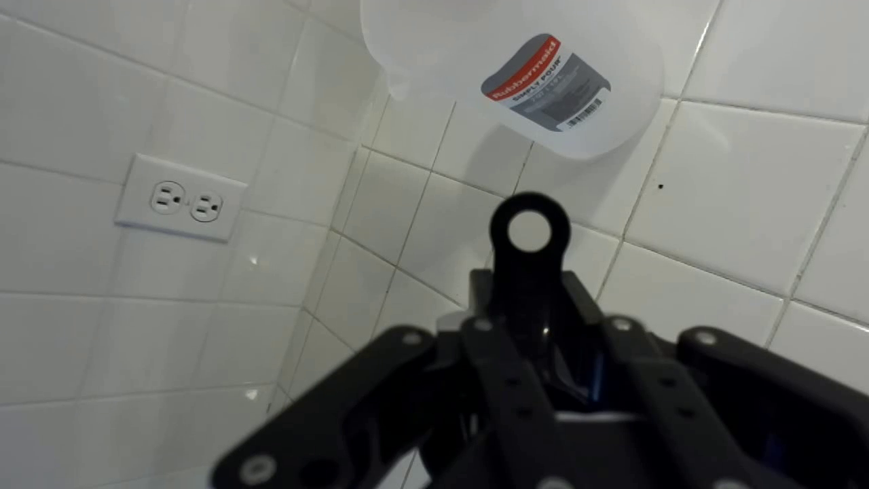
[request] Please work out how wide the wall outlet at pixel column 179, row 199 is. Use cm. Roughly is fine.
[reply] I'd estimate 7 cm.
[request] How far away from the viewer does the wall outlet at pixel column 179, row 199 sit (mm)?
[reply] I'd estimate 505 mm.
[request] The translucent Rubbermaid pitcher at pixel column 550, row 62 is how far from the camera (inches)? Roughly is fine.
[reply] Roughly 11 in from the viewpoint.
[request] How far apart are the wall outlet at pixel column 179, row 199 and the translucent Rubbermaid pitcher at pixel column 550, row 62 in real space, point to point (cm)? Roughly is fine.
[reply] approx 40 cm
